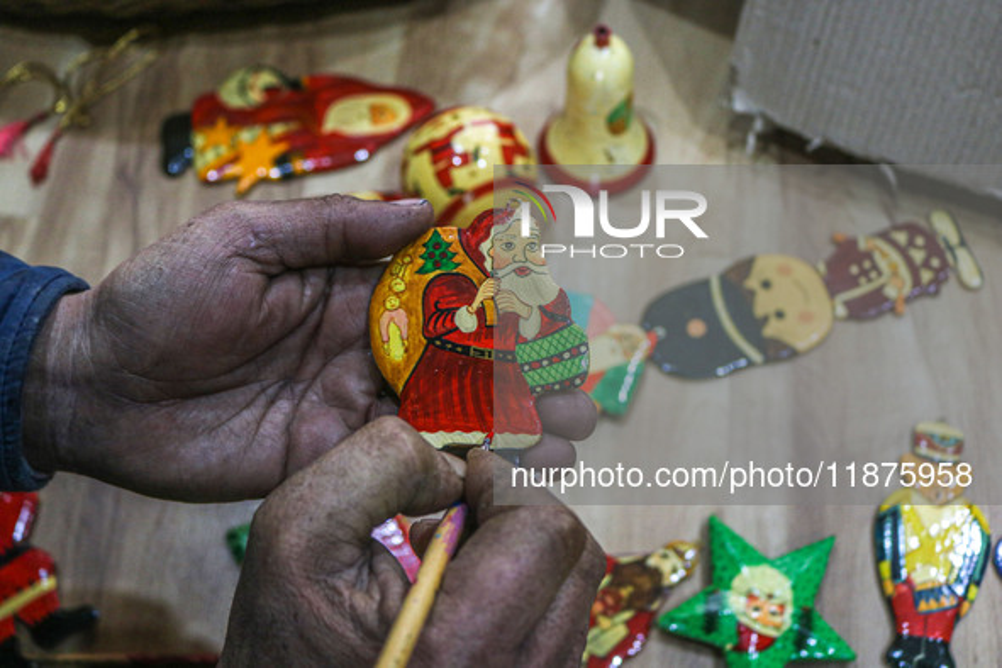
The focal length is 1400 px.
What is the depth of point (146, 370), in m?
0.407
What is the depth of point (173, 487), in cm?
41.5
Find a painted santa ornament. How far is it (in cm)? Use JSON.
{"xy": [287, 126], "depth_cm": 55.1}
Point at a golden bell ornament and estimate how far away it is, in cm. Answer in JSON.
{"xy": [597, 121], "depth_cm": 51.5}
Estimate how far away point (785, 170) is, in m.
0.540
